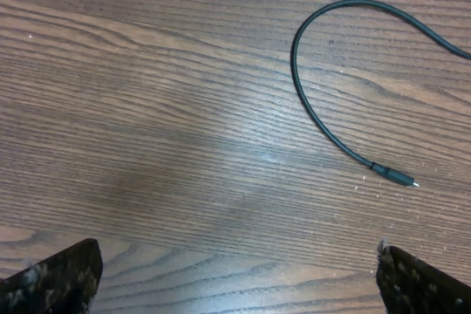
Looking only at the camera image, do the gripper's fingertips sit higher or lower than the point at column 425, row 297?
higher
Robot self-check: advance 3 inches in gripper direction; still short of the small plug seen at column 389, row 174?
yes
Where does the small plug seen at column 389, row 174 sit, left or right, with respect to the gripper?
right
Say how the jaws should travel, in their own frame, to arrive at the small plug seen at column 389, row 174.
4.6 inches right; 1.6 inches down; 5.1 inches forward
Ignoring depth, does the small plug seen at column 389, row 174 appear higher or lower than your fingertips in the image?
higher
